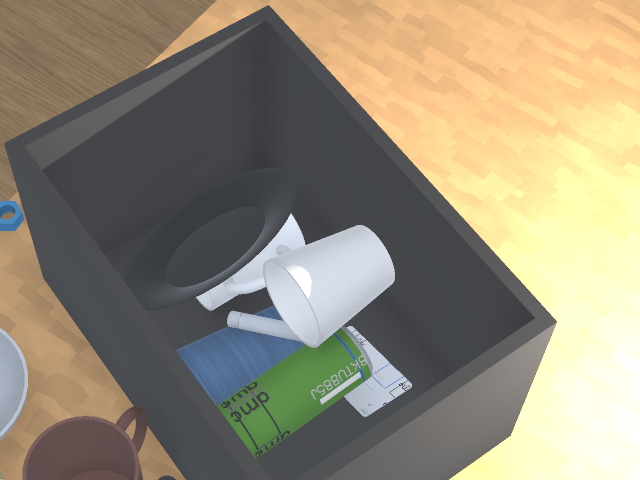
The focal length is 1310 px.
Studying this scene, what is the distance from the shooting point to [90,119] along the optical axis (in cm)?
108.1

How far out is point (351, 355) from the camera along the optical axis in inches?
41.57

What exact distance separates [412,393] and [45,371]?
0.335 meters

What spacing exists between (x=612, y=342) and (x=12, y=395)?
1.813 feet

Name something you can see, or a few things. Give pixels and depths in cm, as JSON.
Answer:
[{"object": "nut", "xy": [14, 220], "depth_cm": 125.7}, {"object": "mug", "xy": [88, 449], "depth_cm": 109.8}]

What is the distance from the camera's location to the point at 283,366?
1.056 meters

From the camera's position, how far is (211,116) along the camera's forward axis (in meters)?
1.191

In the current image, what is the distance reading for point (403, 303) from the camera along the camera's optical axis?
1196 mm

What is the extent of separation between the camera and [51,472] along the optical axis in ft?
3.586

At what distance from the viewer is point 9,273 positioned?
4.076 ft

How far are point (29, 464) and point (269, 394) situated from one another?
0.645 feet

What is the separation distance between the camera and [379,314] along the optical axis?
4.036 feet

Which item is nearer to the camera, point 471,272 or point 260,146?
point 471,272

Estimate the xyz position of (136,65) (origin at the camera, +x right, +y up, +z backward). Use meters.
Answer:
(-0.341, 0.324, -2.430)

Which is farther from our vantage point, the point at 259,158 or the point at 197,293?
the point at 259,158

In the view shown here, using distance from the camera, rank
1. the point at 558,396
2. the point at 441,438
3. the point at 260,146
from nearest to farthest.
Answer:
1. the point at 441,438
2. the point at 558,396
3. the point at 260,146

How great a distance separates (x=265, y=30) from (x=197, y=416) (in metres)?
0.366

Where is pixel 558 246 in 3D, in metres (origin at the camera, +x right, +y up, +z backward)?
(0.233, -0.006, -1.280)
